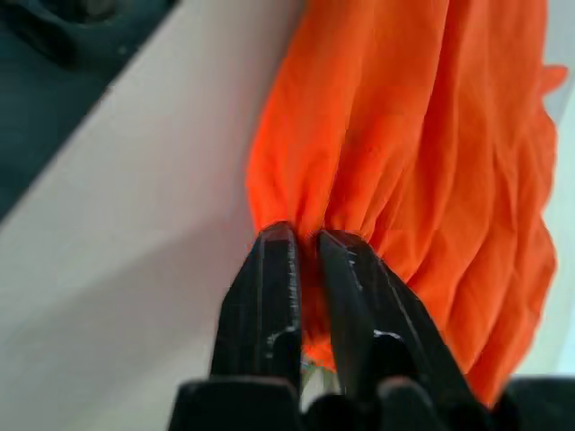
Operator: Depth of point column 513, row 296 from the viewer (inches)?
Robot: 8.5 inches
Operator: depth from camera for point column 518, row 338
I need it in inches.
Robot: 8.5 inches
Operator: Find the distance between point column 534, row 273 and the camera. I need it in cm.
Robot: 23.7 centimetres
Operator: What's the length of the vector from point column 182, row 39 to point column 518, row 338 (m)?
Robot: 0.243 metres
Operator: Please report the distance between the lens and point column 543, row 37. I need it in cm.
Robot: 20.5 centimetres
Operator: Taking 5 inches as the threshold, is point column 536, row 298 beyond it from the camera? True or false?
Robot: true
